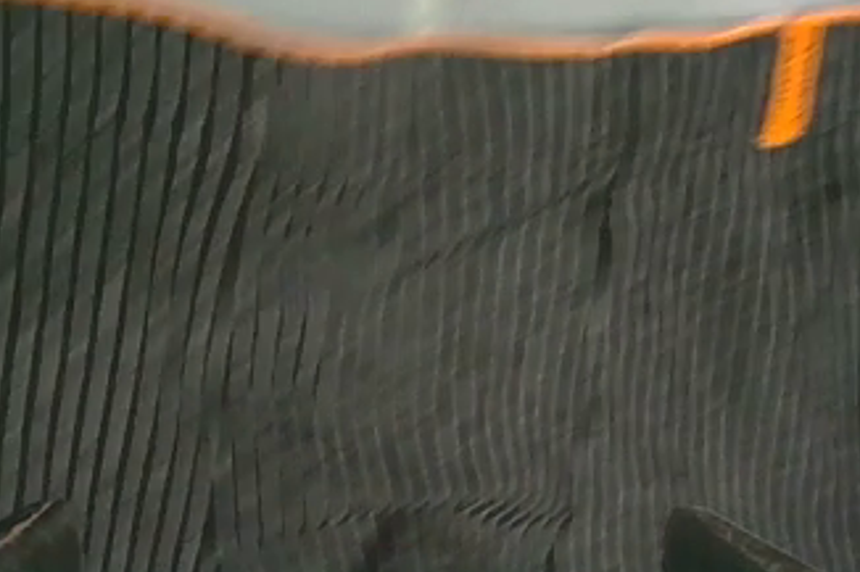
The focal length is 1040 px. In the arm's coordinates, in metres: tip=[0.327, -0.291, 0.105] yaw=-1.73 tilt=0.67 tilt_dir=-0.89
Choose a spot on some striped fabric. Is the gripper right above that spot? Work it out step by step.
Striped fabric: at (352, 291)
Where the gripper would land: (202, 364)
Error right in the image ~ 0.034 m
Error up in the image ~ 0.010 m
Image right, in the arm's axes = (cos(yaw), sin(yaw)) = (cos(-1.73), sin(-1.73)) = (-0.159, -0.987)
Image up, in the arm's axes = (-sin(yaw), cos(yaw)) = (0.987, -0.159)
Move = error right * image right + error up * image up = 0.034 * (-0.159, -0.987) + 0.010 * (0.987, -0.159) = (0.004, -0.035) m
New position = tip + move = (0.327, -0.291) + (0.004, -0.035) = (0.331, -0.326) m
Distance to move = sqrt(0.004**2 + (-0.035)**2) = 0.035 m
Lined up (within 0.02 m)? 0.035 >= 0.02, so no
